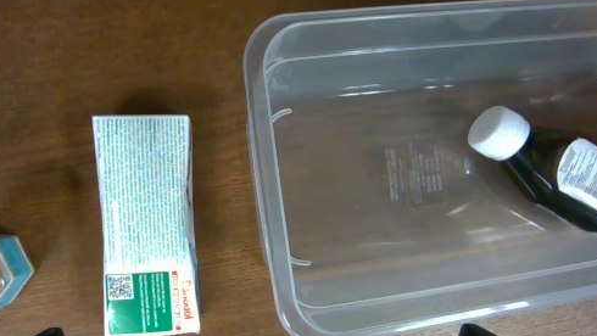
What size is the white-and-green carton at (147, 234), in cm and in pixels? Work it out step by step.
Physical size ≈ 11.7 cm
Endpoints: (141, 116), (153, 335)
Apparent size = √((153 − 141)² + (335 − 116)²) = 219 px
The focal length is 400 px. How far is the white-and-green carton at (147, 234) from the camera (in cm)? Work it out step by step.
Depth = focal length × physical size ÷ apparent size = 400 × 11.7 ÷ 219 = 21.4 cm
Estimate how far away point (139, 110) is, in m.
0.240
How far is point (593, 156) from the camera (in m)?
0.247
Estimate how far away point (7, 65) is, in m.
0.228
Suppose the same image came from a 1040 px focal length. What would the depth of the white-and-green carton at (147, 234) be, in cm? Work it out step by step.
Depth = focal length × physical size ÷ apparent size = 1040 × 11.7 ÷ 219 = 55.6 cm
